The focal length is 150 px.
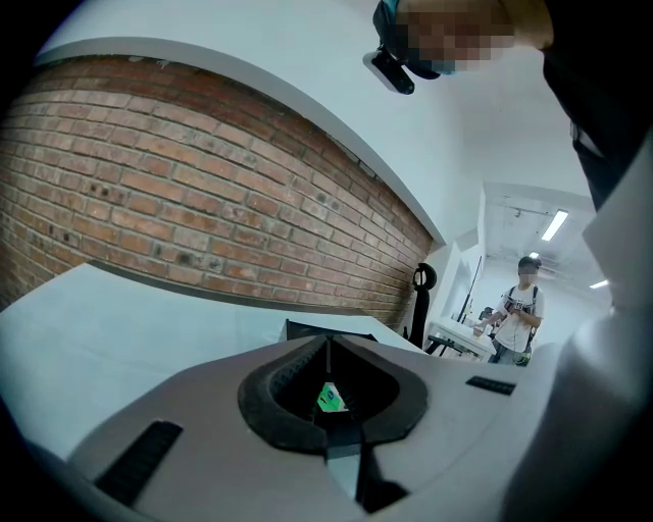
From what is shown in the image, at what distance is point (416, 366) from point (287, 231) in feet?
1.722

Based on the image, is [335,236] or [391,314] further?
[391,314]

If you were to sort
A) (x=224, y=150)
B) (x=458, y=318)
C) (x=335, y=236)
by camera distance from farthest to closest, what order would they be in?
(x=458, y=318) > (x=335, y=236) > (x=224, y=150)

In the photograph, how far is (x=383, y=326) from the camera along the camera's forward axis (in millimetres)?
695

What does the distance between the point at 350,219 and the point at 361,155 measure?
10.68 inches

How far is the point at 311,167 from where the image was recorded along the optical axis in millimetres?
511

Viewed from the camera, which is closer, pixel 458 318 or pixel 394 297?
pixel 394 297

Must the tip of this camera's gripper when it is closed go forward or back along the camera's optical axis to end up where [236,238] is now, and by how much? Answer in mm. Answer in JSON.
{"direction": "forward", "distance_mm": 330}

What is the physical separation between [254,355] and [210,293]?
0.470 meters

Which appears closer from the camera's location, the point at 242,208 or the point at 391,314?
the point at 242,208

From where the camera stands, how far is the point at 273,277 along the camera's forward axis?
0.538 m

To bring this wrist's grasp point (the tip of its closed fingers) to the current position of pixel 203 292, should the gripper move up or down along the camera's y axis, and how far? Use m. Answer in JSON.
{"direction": "down", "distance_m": 0.044}

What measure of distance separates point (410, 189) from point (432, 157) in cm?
34.8

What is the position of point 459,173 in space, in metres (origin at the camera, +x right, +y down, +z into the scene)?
(1.155, -0.762, 0.987)

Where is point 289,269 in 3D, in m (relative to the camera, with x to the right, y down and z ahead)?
(-0.142, 0.033, 0.565)

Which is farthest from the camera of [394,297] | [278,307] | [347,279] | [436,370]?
[394,297]

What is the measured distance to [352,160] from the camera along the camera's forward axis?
0.590 m

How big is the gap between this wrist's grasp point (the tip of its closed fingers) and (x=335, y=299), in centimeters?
63.2

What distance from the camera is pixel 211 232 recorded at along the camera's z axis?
396 millimetres

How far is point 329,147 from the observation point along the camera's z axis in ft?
1.706

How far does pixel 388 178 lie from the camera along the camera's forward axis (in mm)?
618

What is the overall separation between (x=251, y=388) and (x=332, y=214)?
0.611 m

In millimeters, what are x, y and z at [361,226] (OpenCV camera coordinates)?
(164, -162, 710)

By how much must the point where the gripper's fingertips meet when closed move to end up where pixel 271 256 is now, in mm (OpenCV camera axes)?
(-200, -69, 407)

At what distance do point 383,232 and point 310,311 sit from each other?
55.6cm

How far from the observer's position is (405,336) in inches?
38.13

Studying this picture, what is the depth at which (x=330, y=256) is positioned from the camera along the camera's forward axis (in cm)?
65.2
